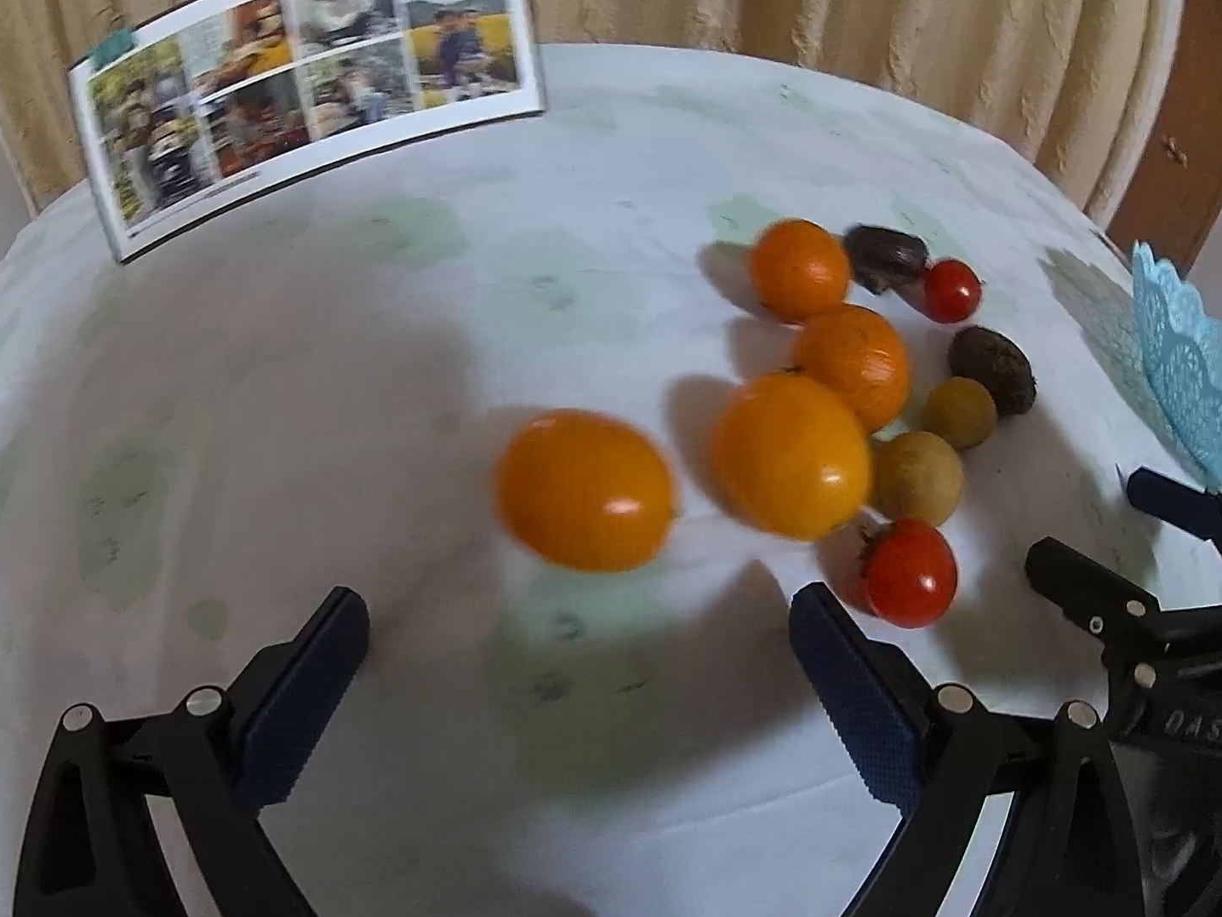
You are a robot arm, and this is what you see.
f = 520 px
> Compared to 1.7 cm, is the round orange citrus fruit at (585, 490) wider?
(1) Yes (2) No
1
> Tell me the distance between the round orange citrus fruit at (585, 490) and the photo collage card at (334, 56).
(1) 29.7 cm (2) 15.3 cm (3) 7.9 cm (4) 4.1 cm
1
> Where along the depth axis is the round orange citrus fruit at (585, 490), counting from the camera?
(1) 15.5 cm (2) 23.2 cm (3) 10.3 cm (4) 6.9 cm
3
